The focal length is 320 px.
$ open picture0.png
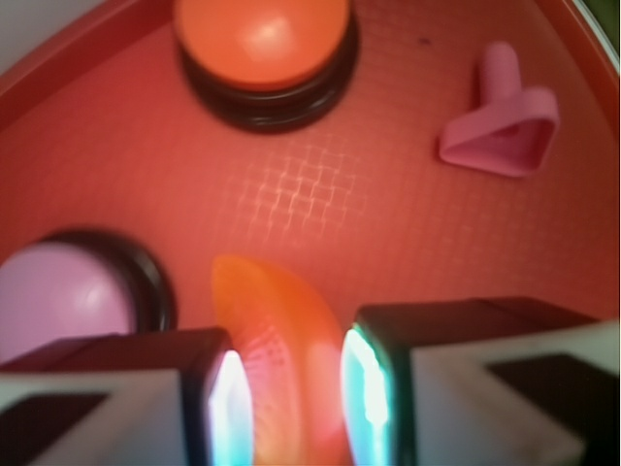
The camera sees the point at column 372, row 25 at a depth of 6.2 inches.
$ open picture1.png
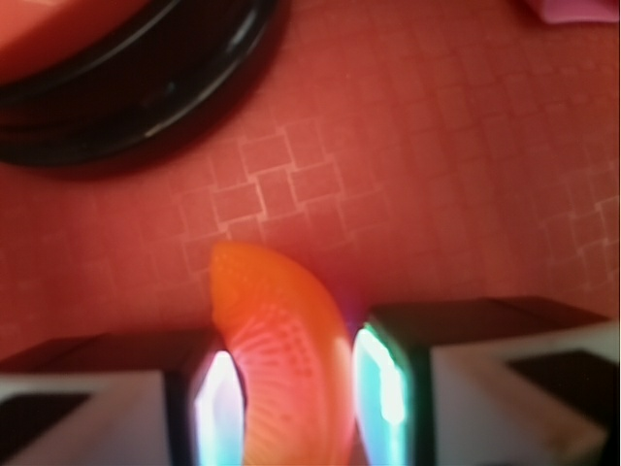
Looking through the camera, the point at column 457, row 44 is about 2.6 inches away.
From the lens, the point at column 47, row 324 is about 2.5 inches away.
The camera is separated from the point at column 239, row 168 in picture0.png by 6.2 inches.
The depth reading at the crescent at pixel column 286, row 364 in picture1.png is 2.2 inches.
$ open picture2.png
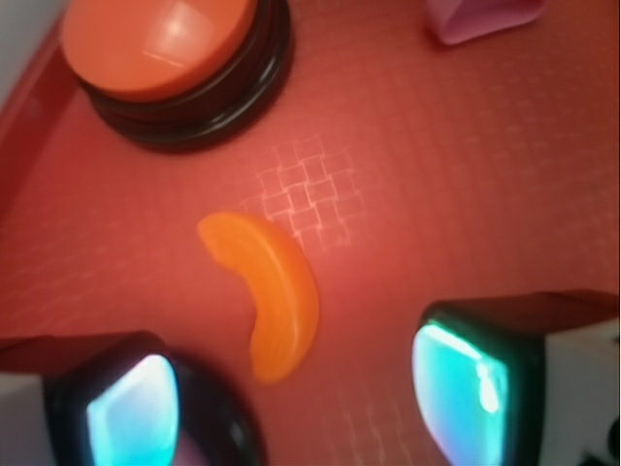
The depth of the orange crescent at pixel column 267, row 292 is 4.3 inches.
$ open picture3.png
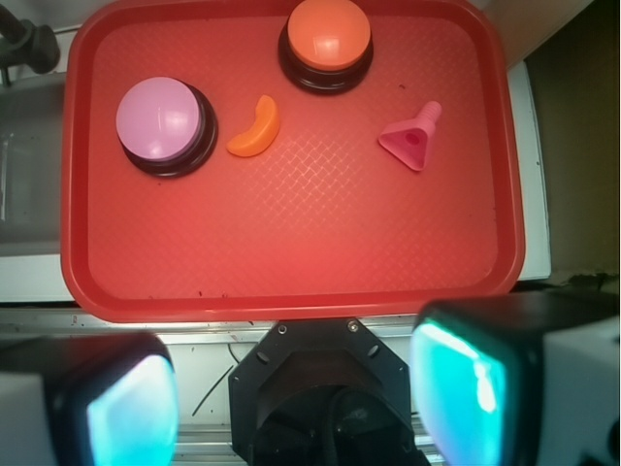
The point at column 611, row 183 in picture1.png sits 2.5 inches from the camera.
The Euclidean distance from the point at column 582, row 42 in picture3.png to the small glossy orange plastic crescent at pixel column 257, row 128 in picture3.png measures 11.5 inches.
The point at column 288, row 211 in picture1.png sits 2.5 inches from the camera.
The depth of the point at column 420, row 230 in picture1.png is 2.5 inches.
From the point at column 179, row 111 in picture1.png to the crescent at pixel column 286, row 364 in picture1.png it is 2.0 inches.
